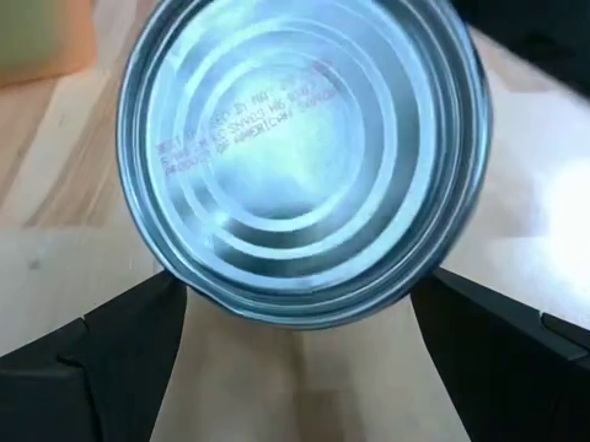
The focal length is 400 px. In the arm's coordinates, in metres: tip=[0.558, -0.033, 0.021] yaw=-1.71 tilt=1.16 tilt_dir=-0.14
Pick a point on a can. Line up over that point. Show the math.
Can: at (361, 183)
Where the gripper would land: (309, 285)
Offset right in the picture ~ 0.012 m
Offset up in the picture ~ 0.011 m
Picture right, in the arm's axes = (cos(yaw), sin(yaw)) = (cos(-1.71), sin(-1.71)) = (-0.139, -0.990)
Picture up, in the arm's axes = (-sin(yaw), cos(yaw)) = (0.990, -0.139)
Move = offset right * picture right + offset up * picture up = 0.012 * (-0.139, -0.990) + 0.011 * (0.990, -0.139) = (0.009, -0.013) m
Target = tip + move = (0.558, -0.033) + (0.009, -0.013) = (0.567, -0.046) m
Length of the move = sqrt(0.009**2 + (-0.013)**2) = 0.016 m
Lined up before moving (within 0.02 m)? 0.016 < 0.02, so yes
